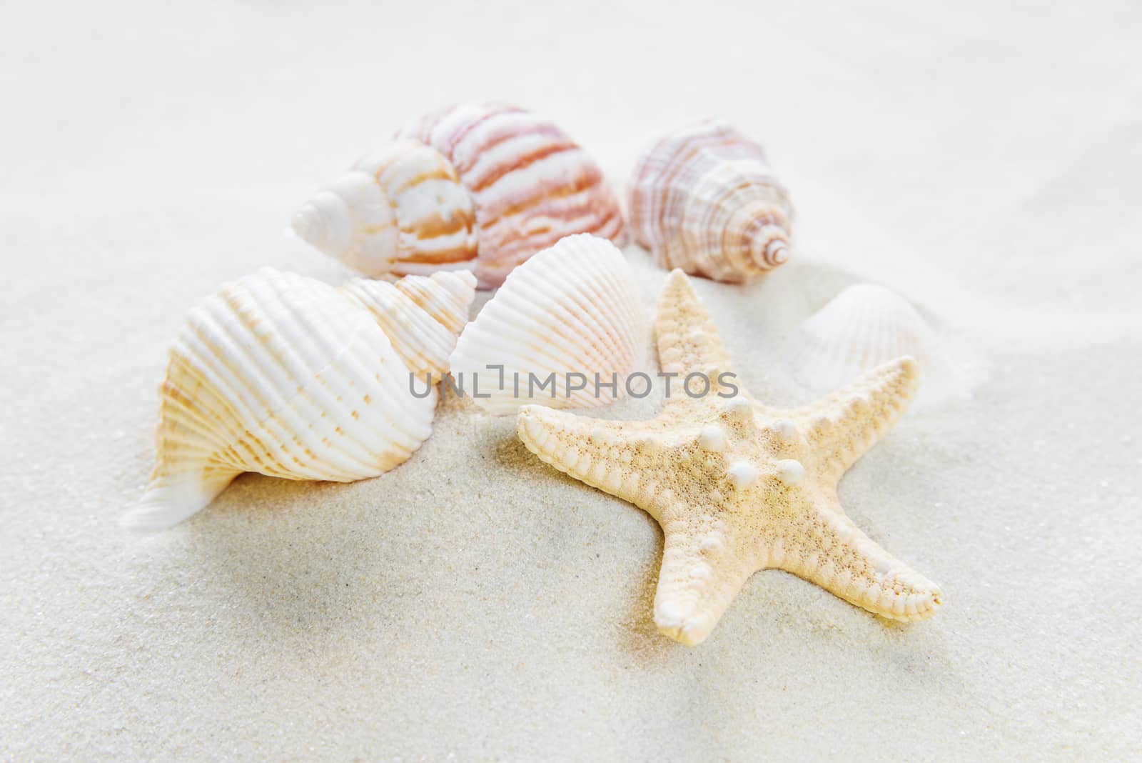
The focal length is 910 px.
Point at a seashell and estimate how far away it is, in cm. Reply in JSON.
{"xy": [298, 384], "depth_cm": 13.1}
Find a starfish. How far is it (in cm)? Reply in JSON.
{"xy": [740, 479], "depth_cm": 13.0}
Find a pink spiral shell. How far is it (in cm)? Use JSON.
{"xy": [711, 203], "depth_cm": 17.6}
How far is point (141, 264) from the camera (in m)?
0.189
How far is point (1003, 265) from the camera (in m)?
0.206
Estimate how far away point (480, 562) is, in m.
0.132
